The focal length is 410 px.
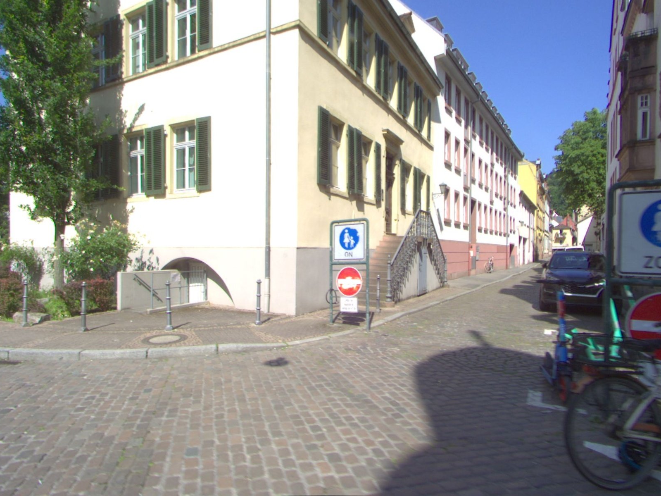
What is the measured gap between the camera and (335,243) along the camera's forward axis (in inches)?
341

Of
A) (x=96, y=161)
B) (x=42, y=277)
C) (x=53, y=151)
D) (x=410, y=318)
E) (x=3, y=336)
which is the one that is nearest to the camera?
(x=3, y=336)

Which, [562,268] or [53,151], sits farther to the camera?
[562,268]

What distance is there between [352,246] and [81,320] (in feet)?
19.3

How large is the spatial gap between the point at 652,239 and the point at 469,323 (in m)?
5.69

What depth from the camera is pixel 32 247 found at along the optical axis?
49.1 ft

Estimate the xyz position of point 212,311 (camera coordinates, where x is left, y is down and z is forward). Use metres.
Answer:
(2.82, 1.46, 9.62)

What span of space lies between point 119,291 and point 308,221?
5.04 metres

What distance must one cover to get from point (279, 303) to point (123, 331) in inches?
130

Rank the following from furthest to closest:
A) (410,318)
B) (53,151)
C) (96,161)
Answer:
(96,161)
(53,151)
(410,318)

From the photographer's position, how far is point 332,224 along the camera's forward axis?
1072 centimetres

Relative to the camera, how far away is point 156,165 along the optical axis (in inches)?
449

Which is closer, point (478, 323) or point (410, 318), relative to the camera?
point (478, 323)

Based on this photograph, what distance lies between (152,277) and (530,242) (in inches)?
2115

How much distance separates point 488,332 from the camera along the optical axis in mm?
8021

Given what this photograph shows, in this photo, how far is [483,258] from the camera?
29653 mm

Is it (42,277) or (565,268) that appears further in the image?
(42,277)

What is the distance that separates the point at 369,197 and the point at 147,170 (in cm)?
677

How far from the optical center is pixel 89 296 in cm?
940

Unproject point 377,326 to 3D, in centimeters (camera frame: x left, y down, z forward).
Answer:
(-103, 163, 873)

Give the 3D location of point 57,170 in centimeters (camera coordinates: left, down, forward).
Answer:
(719, -195, 1065)

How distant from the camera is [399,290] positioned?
11.9m

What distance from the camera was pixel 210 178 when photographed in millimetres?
10463
